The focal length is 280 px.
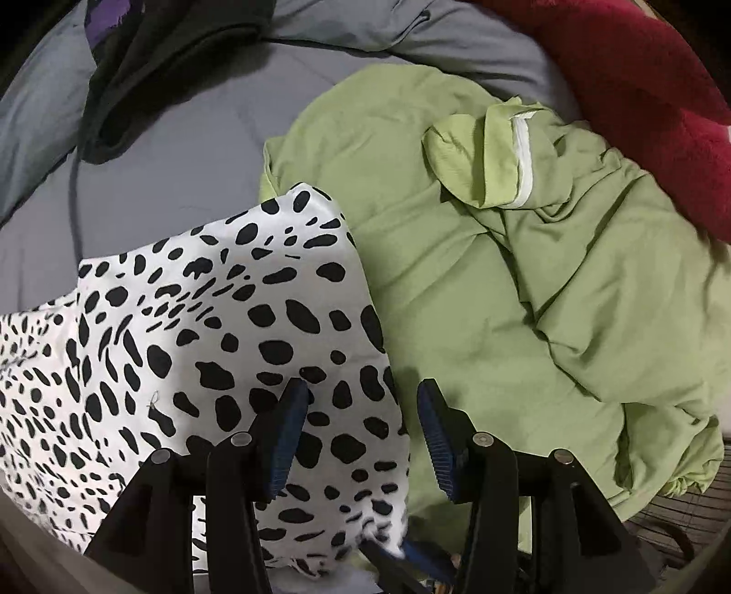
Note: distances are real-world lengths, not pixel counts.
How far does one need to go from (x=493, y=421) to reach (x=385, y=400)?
6.3 cm

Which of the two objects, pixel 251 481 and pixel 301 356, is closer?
pixel 251 481

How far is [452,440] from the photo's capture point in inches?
2.99

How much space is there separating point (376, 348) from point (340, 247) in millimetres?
47

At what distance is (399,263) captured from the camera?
13.3cm

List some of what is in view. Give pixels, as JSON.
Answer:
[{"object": "white strip", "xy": [523, 160]}]

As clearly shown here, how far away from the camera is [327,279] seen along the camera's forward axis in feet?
0.387

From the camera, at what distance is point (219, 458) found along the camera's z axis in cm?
6.3

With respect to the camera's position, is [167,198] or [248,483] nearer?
[248,483]

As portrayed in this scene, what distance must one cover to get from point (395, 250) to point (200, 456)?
11.8 centimetres

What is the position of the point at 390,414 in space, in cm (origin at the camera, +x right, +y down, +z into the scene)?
(1.2, 4.6, 11.8)

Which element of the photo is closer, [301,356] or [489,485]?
[489,485]

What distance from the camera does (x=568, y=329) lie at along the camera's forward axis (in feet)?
0.404

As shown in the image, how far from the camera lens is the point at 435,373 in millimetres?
130

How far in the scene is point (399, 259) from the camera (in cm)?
13.3

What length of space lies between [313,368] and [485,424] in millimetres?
93

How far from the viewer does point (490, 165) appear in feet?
0.373

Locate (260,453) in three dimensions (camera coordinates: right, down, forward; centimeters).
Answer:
(-3.0, 4.1, 7.0)
